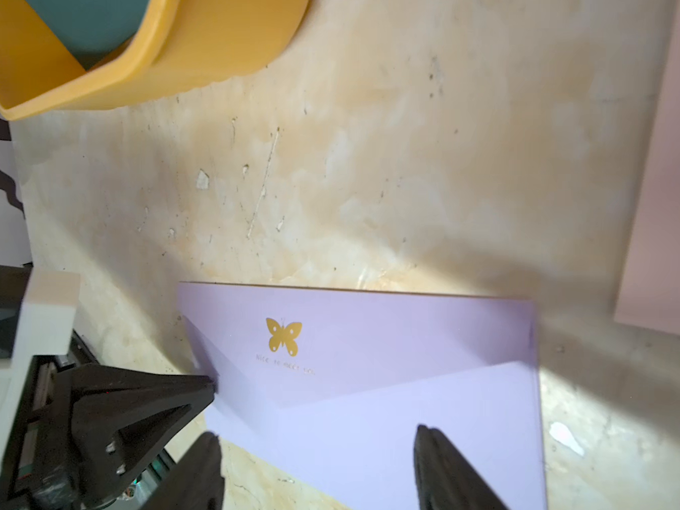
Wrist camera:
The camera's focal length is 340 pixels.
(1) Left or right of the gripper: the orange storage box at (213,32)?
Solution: Looks like left.
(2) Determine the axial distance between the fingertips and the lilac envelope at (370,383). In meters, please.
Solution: 0.052 m along the approach axis.
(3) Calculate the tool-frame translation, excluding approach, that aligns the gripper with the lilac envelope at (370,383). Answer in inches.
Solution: Aligning the claw with the lilac envelope at (370,383) in gripper coordinates takes 0.9 in to the right and 1.2 in down.
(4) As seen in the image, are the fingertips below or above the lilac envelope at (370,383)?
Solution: In the image, the fingertips are below the lilac envelope at (370,383).
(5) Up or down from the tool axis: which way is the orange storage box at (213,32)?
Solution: For pointing at the orange storage box at (213,32), the required vertical shift in the gripper's frame is up.
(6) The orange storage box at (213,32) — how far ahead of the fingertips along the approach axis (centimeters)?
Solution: The orange storage box at (213,32) is 6.8 cm ahead.
